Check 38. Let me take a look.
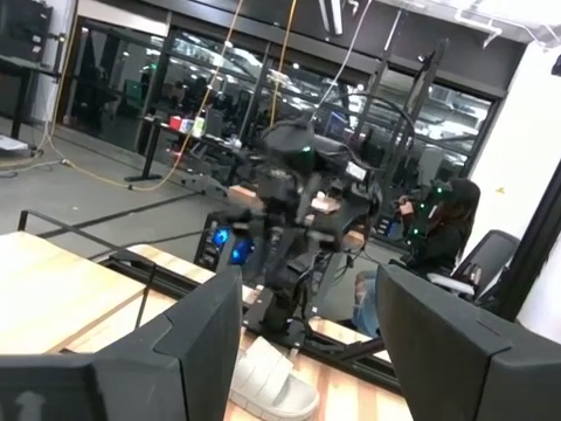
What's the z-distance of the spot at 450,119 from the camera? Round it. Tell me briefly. Somewhere near 5.0 m.
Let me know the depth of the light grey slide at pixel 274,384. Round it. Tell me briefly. The depth is 0.5 m.
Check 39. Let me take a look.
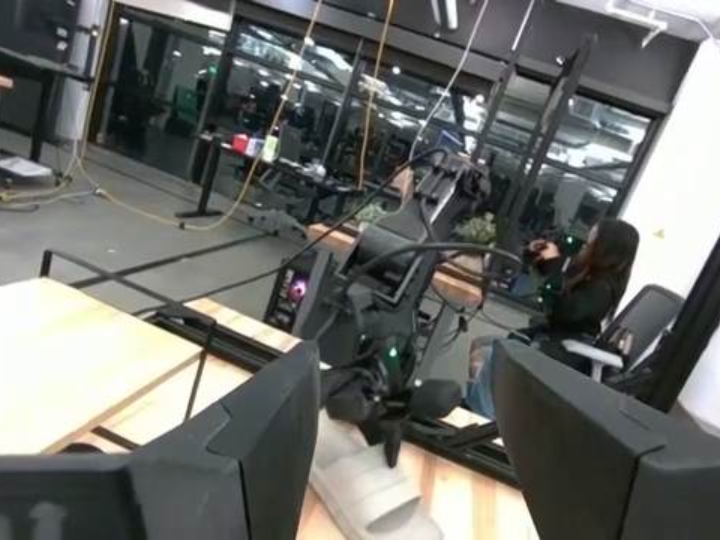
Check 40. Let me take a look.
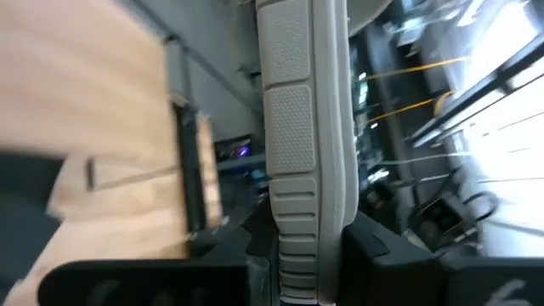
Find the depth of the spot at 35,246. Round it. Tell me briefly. Estimated at 0.3 m.
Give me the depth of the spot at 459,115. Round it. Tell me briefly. Around 2.5 m.
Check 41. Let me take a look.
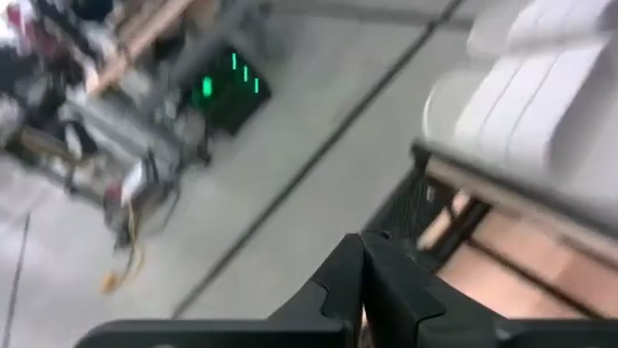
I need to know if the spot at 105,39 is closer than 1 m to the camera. No.
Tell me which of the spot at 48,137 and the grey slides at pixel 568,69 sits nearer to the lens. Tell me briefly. The grey slides at pixel 568,69, it seems.
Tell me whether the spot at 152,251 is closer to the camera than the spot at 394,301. No.
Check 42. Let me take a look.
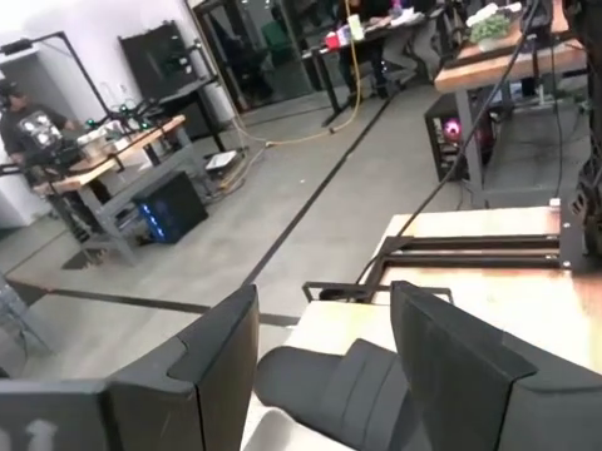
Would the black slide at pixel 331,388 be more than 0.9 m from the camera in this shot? No.
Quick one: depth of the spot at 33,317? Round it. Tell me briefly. 2.6 m, roughly.
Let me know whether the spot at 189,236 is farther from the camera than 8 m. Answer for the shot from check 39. No.
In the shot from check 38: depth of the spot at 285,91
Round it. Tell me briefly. Its depth is about 4.9 m.
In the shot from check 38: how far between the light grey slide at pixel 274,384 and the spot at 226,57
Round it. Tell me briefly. Looks like 4.9 m.
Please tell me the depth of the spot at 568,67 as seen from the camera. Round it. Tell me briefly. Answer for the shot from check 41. It's roughly 0.2 m from the lens.
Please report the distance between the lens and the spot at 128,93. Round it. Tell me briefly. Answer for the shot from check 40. The spot at 128,93 sits about 0.3 m away.
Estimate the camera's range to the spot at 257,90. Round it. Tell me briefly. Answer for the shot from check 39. The depth is 4.9 m.
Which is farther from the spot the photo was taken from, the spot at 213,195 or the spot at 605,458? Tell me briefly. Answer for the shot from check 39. That would be the spot at 213,195.
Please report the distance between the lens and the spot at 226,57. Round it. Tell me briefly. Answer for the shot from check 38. I'd say 4.8 m.
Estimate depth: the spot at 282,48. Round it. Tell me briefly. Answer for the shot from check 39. Close to 4.8 m.
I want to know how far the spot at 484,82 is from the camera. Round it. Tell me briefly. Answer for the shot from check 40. The depth is 2.0 m.
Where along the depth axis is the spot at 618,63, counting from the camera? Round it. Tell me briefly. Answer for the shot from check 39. The spot at 618,63 sits about 4.7 m away.
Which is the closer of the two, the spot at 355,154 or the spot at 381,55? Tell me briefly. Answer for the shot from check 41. The spot at 355,154 is in front.
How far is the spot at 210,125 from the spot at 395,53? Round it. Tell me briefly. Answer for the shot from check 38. About 2.5 m.
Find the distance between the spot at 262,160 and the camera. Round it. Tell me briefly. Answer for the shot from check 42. Roughly 4.4 m.
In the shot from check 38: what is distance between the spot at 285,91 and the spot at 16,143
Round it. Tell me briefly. It's about 3.1 m.
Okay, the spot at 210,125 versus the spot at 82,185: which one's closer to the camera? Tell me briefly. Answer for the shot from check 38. The nearer one is the spot at 82,185.
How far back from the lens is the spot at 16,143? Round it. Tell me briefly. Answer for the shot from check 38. Around 3.8 m.
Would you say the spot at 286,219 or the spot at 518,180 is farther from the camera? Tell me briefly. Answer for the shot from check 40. It would be the spot at 518,180.
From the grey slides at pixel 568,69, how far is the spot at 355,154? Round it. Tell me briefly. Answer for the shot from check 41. Around 1.7 m, point to point.
